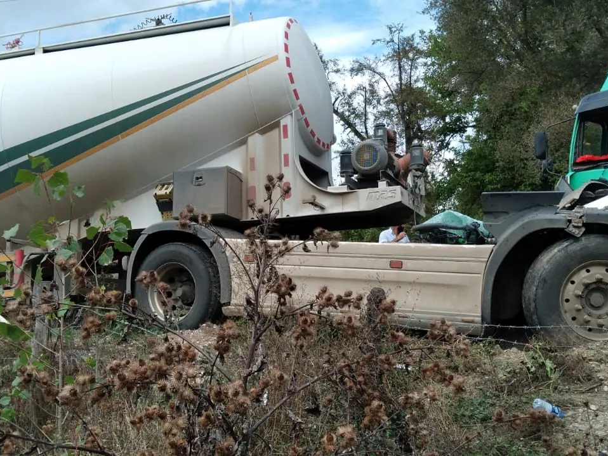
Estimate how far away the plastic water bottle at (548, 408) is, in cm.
375.2
